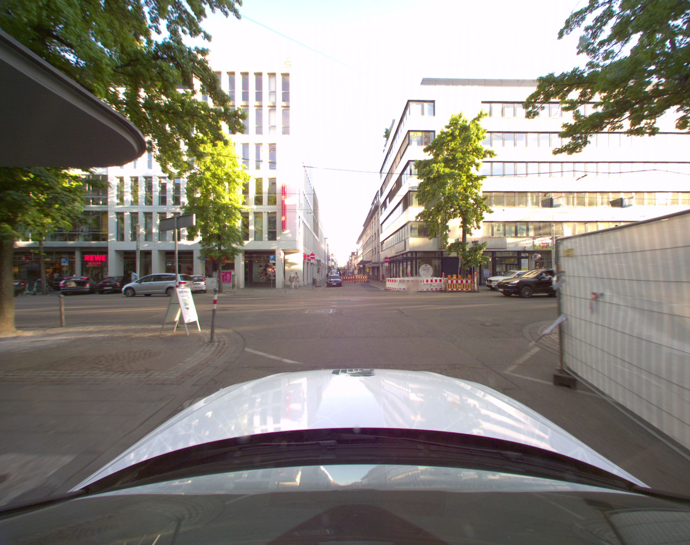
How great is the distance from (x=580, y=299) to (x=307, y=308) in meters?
9.79

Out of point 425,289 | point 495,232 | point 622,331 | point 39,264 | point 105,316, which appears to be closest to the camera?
point 622,331

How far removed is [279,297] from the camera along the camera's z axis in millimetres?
17969

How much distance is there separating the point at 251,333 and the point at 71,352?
3.32 metres

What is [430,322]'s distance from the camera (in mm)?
8059

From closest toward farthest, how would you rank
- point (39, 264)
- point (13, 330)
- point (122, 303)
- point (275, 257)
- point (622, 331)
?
point (622, 331) → point (13, 330) → point (122, 303) → point (275, 257) → point (39, 264)

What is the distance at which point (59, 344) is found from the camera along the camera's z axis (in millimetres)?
5638

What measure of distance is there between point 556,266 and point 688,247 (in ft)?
6.31

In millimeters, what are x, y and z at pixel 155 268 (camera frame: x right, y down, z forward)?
(-18856, -249, 25011)

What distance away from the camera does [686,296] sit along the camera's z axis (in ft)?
6.24

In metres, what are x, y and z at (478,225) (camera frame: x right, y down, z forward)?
(11.04, -3.88, 22.15)

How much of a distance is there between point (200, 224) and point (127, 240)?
1195cm

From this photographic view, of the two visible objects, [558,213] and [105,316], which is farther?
[558,213]

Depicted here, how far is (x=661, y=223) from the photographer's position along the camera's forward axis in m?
2.06

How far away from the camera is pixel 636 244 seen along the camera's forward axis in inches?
91.6

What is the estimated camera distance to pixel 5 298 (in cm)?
677

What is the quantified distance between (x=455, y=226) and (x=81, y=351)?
89.1 feet

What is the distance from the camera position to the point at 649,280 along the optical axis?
7.27ft

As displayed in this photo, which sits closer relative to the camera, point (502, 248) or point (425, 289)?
point (425, 289)

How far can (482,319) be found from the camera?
27.9 feet

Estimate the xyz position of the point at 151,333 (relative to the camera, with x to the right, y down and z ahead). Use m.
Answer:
(-5.24, 1.62, 6.81)

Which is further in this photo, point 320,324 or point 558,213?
point 558,213

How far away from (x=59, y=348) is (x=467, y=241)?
2385 cm
